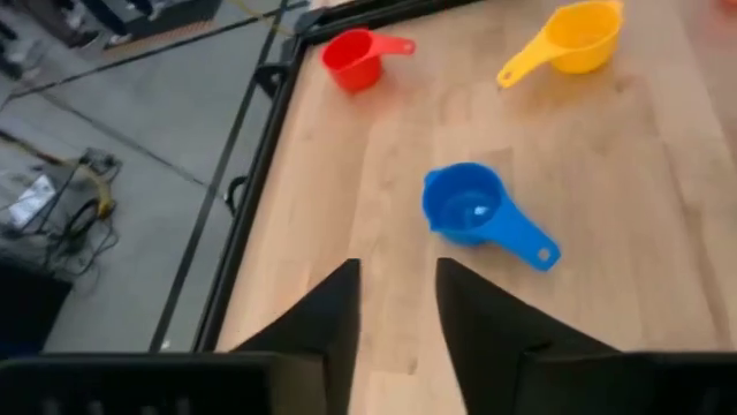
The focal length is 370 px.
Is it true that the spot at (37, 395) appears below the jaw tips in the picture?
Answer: yes
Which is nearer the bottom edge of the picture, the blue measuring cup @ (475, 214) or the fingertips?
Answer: the fingertips
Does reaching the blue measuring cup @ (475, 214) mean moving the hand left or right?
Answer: right
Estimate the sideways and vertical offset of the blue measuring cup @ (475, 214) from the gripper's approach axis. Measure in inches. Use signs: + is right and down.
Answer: [3.8, 3.2]
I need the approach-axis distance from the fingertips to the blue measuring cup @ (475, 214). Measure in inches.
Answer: 10.7
